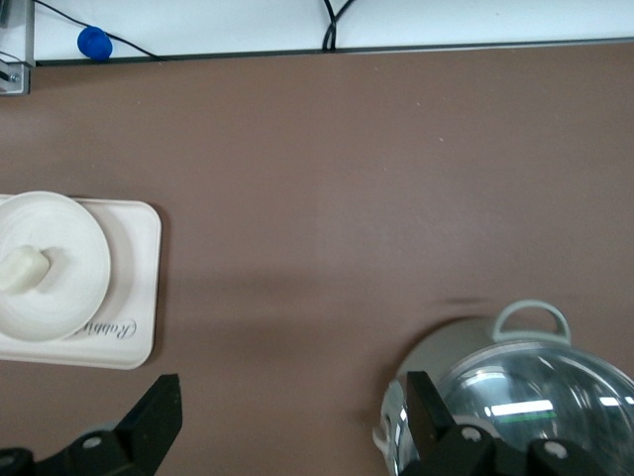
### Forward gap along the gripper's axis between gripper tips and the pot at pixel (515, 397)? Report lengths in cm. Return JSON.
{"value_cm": 25.3}

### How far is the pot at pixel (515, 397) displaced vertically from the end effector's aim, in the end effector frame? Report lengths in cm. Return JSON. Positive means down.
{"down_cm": 15.1}

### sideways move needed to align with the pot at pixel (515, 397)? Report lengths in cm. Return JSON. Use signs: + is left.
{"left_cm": -23.7}

